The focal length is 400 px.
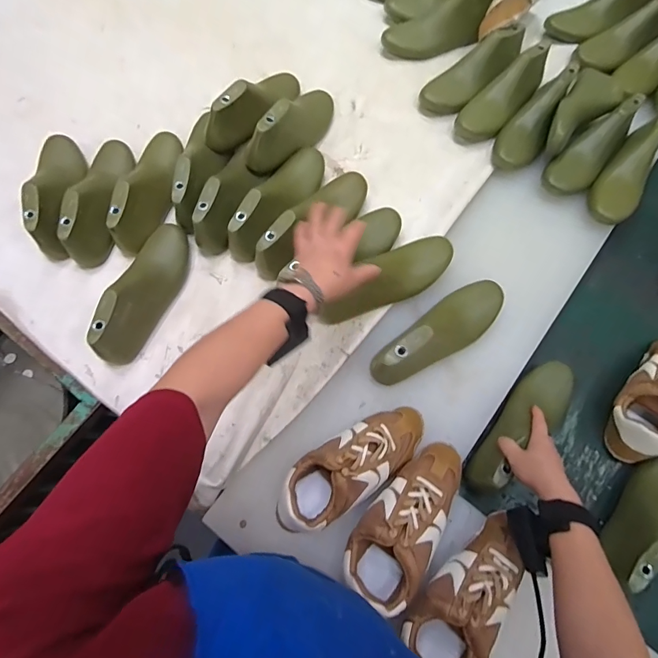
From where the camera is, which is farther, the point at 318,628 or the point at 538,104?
the point at 538,104

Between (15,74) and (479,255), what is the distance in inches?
39.19

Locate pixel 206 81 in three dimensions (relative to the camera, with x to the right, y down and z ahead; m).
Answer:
(-0.256, -0.517, 0.831)

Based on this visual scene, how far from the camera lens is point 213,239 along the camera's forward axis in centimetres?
64.7

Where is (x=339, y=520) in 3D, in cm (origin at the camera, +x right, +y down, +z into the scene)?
(1.3, 25.2, 52.2)

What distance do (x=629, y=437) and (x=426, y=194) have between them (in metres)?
0.499

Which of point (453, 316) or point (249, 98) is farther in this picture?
point (249, 98)

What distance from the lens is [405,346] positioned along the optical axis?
1.788 feet

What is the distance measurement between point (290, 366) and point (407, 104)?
574 mm

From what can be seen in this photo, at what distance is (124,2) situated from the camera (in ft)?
2.902

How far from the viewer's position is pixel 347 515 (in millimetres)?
523

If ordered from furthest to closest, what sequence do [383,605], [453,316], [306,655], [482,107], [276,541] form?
[482,107], [453,316], [276,541], [383,605], [306,655]

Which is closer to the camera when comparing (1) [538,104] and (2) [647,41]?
(1) [538,104]

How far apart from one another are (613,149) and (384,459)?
0.700m

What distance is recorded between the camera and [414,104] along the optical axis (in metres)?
0.787

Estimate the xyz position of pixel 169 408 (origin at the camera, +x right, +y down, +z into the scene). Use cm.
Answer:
(-12.4, 6.2, 31.1)

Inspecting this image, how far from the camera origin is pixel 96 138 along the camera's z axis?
2.492 ft

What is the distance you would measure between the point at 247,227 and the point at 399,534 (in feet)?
1.590

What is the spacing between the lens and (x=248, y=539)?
1.768 feet

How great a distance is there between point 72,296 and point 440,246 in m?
0.608

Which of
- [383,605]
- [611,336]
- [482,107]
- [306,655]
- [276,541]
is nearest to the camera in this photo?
[306,655]

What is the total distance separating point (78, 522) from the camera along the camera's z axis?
220 mm

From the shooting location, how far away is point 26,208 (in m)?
0.619
